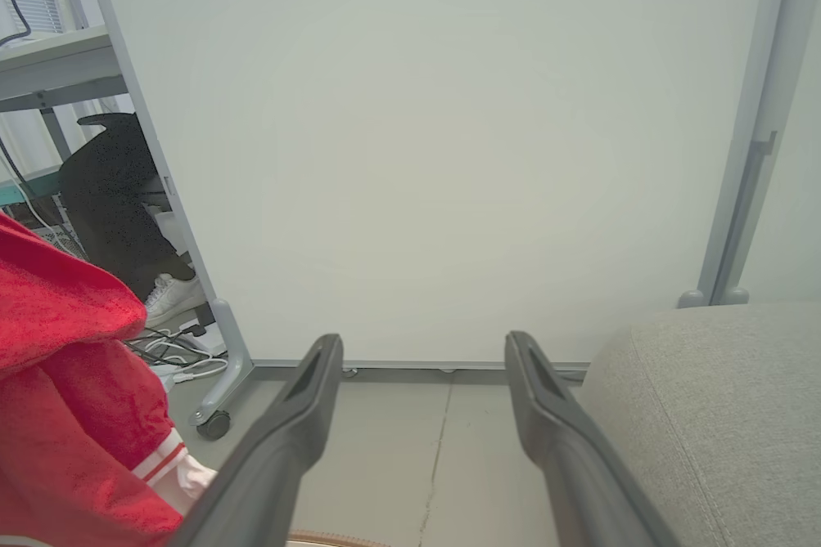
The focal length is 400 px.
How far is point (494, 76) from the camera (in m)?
0.612
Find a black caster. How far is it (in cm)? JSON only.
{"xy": [213, 429], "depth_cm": 85.5}
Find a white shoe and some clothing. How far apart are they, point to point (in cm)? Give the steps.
White shoe: at (177, 296), depth ≈ 143.0 cm
Clothing: at (104, 173), depth ≈ 123.2 cm
Difference in the image plane ≈ 39.9 cm
Depth difference = 143.0 - 123.2 = 19.8 cm
Distance = sqrt(difference in the image plane^2 + depth difference^2) = sqrt(39.9^2 + 19.8^2) = 44.5 cm
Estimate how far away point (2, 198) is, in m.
1.016
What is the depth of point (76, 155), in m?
1.149
